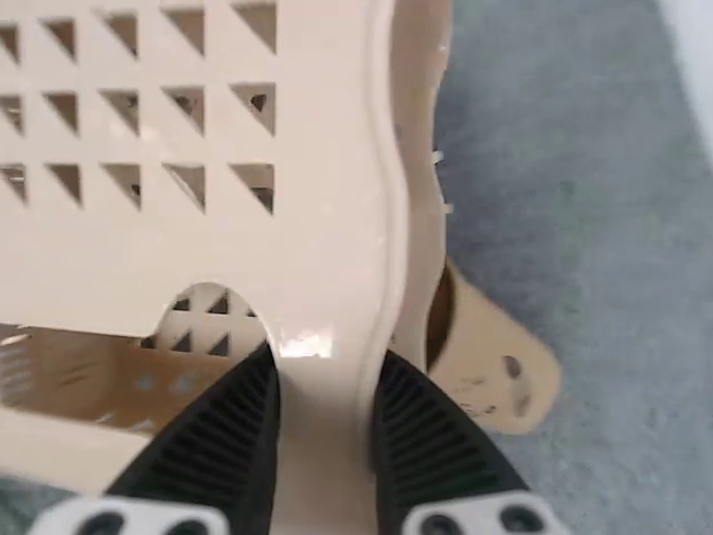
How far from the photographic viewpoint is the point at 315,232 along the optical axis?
111 mm

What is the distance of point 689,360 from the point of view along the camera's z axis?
35.6 cm

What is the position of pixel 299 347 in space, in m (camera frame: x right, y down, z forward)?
(-0.013, 0.018, 0.114)

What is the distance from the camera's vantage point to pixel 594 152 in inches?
12.01

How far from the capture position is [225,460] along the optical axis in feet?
0.288

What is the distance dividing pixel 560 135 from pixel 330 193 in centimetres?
23.2

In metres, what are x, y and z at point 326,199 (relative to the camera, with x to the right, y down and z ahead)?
(-0.006, -0.015, 0.110)

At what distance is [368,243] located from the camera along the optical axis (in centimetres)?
10.8

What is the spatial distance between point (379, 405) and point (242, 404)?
0.090ft

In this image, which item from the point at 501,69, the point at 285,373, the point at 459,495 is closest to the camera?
the point at 459,495

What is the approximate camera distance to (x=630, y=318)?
0.335 meters

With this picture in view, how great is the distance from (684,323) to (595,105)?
0.163 m

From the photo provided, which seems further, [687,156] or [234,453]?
[687,156]

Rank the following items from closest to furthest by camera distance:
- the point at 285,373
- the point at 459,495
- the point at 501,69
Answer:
the point at 459,495
the point at 285,373
the point at 501,69

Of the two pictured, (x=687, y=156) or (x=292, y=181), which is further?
(x=687, y=156)

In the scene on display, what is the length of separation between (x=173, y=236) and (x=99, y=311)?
2.9cm

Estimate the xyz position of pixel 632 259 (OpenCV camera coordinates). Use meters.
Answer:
(0.175, -0.005, 0.327)

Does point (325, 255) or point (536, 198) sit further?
point (536, 198)

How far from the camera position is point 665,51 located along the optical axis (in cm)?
30.5

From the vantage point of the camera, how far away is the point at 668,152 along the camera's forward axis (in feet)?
1.053

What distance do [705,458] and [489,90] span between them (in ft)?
1.032

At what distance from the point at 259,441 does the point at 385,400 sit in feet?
0.086

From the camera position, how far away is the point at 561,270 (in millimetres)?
311
